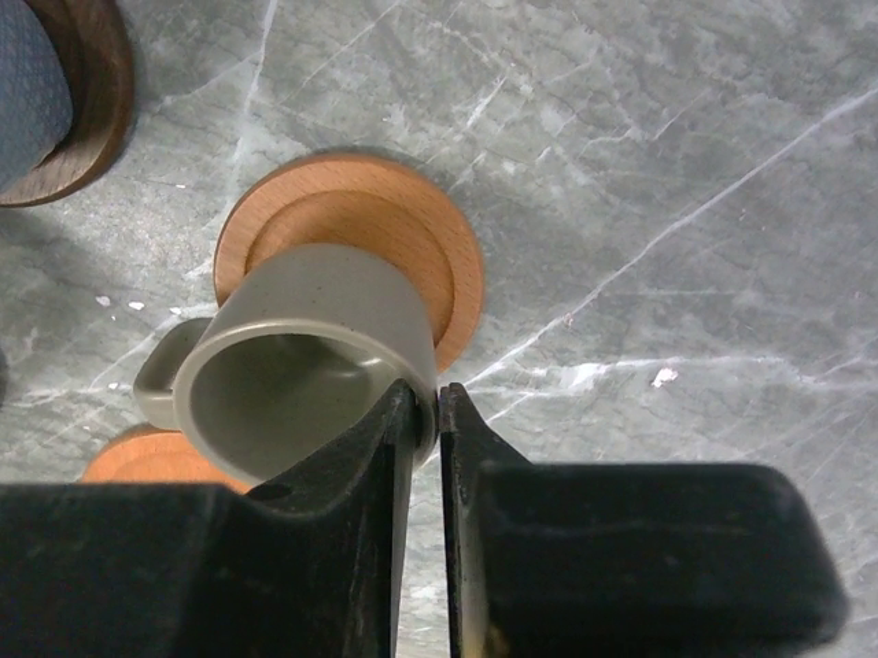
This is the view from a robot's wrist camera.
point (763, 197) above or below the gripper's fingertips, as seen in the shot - above
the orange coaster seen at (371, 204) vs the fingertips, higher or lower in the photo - higher
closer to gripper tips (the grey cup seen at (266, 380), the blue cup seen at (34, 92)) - the grey cup
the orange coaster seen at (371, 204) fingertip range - 0.06 m
